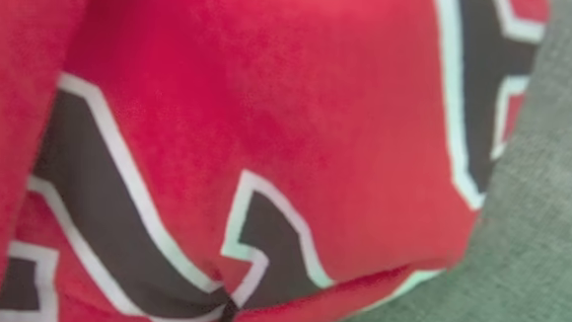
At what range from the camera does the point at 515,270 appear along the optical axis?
85 millimetres

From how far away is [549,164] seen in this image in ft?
0.280

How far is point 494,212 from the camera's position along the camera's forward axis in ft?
0.282

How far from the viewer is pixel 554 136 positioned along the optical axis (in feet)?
0.281

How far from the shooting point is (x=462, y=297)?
0.086m

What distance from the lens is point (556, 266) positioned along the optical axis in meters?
0.084
